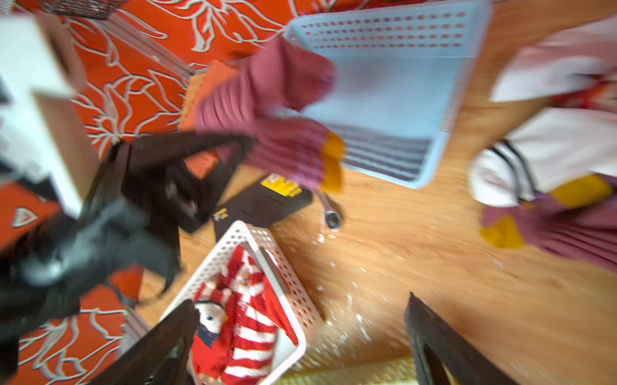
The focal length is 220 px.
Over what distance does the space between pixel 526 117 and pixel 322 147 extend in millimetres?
272

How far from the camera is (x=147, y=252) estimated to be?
130mm

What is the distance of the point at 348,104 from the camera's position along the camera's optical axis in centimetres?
39.1

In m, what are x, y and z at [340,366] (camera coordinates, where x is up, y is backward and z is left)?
(-0.254, -0.328, -0.059)

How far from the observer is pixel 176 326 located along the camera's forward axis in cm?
8.1

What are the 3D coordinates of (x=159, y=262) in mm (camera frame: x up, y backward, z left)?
(-44, -136, 90)

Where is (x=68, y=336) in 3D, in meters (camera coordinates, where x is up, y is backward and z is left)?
(-0.370, -0.573, 0.618)

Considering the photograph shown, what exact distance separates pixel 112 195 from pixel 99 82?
2.210ft

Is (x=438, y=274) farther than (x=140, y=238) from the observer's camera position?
Yes

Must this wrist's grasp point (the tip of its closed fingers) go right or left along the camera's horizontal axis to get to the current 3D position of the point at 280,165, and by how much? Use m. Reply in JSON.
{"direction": "left", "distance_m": 0.019}

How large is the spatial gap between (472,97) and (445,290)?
0.246 metres

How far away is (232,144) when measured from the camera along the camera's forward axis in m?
0.167

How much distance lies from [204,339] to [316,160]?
0.333m

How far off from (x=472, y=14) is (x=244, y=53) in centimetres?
51.8

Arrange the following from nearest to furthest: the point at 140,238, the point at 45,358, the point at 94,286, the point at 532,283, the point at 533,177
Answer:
the point at 140,238, the point at 94,286, the point at 533,177, the point at 532,283, the point at 45,358

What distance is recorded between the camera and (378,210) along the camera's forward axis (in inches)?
13.34

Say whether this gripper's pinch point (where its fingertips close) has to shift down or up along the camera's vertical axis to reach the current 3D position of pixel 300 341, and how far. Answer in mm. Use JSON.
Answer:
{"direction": "down", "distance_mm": 135}

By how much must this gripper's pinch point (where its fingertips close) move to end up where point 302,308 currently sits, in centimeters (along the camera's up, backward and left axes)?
(-12.1, -23.3, 0.0)

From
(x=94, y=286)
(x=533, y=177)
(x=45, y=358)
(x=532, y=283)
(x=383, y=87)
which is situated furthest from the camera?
(x=45, y=358)

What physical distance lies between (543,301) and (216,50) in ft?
2.583

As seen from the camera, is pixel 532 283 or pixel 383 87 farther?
pixel 383 87

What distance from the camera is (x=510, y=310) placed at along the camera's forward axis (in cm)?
24.7

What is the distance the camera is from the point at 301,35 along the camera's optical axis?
406mm

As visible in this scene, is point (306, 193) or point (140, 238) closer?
point (140, 238)

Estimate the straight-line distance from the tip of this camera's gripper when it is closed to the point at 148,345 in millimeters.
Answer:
56

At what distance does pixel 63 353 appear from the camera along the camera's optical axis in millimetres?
569

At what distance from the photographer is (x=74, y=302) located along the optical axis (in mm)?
150
